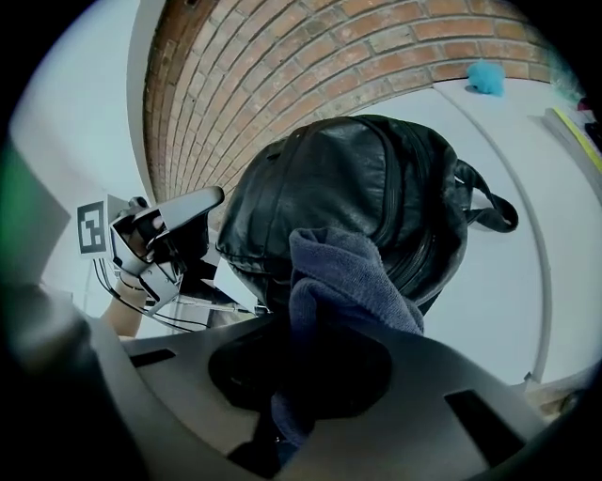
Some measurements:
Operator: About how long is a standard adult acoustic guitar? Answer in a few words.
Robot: About one metre
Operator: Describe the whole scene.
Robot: A wide, fisheye view shows a black bag on a white surface in front of a brick wall, with a blue-grey cloth held by the gripper in the foreground. Another gripper with a black and white square marker is at the left, with part of a person's arm below it. A small bright blue item sits near the wall at the upper right.
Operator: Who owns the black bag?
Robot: The photo doesn't show who owns it, so I can't tell.
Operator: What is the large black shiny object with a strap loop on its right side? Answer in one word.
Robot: Backpack
Operator: Next, the distance between the backpack @ 348,179 and the spot at 189,183. Answer in cm. A rough figure will do.
Robot: 134cm
Operator: The backpack @ 348,179 or the spot at 189,183: which one is farther away from the camera?
Robot: the spot at 189,183
Operator: dist the spot at 234,257 to the spot at 370,152 in cm? A rough figure will do.
Robot: 23cm
